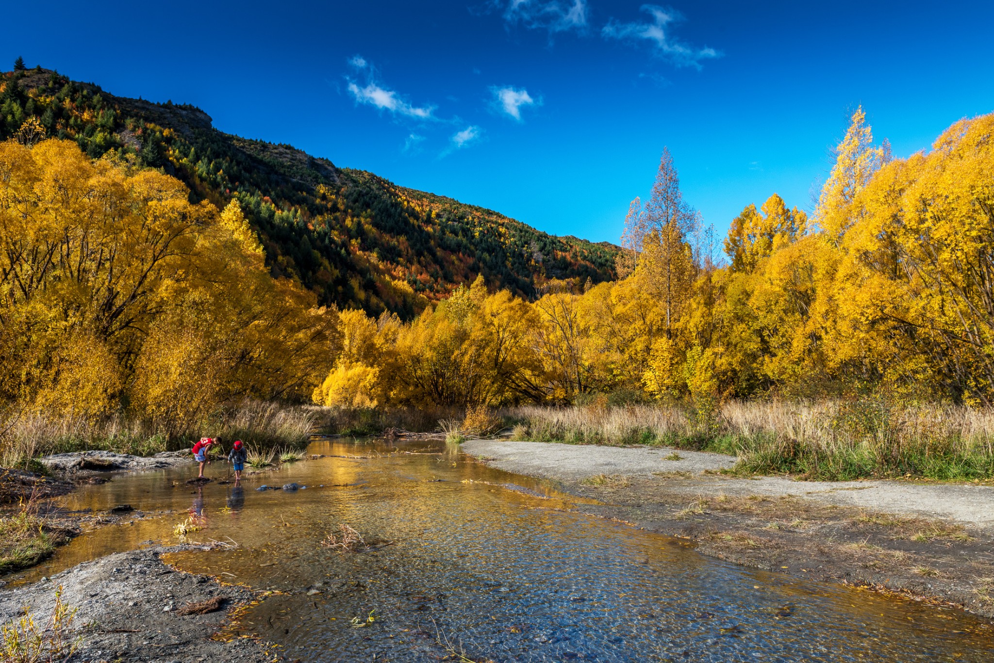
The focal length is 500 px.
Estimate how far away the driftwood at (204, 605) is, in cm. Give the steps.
Endpoints: (175, 611), (226, 599)
True span ≈ 40.4 cm
Span in pixels = √((226 - 175)² + (611 - 599)²) = 52 px
Depth = focal length × true span / span in pixels = 500 × 40.4 / 52 = 388.5 cm
